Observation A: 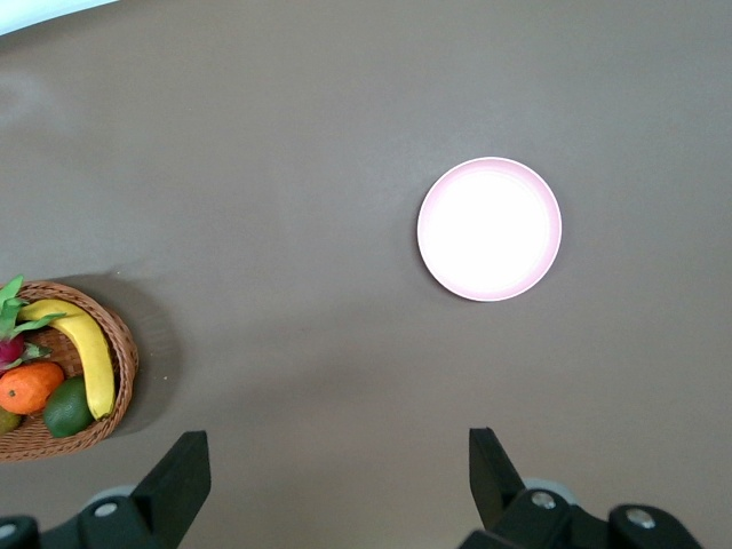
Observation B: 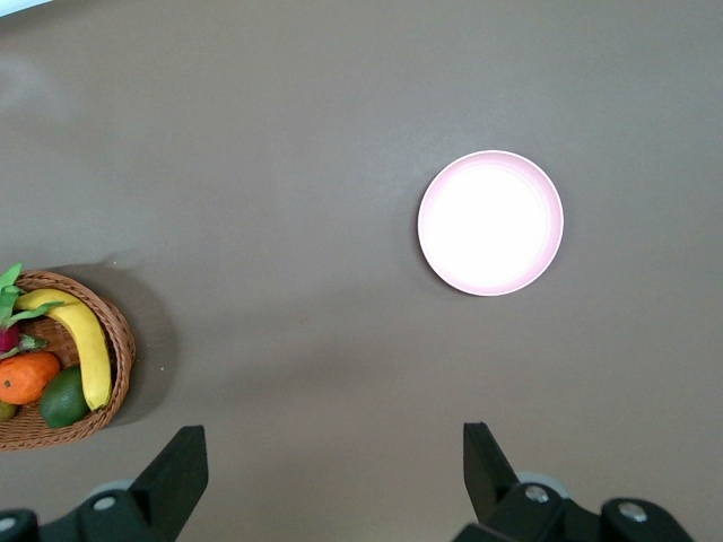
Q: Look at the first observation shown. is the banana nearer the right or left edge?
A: left
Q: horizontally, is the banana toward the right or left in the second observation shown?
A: left
